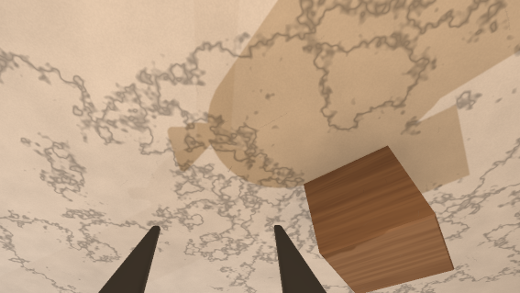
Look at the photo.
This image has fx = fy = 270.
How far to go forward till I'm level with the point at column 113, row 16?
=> The point at column 113, row 16 is 3.2 cm ahead.
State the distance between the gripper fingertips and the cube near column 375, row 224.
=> That's about 7.6 cm.
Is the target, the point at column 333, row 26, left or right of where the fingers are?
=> That's right.
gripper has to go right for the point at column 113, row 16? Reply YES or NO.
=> NO
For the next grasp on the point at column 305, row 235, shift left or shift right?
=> That's right.
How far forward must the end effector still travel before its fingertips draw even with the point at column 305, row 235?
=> Estimated 3.0 cm.
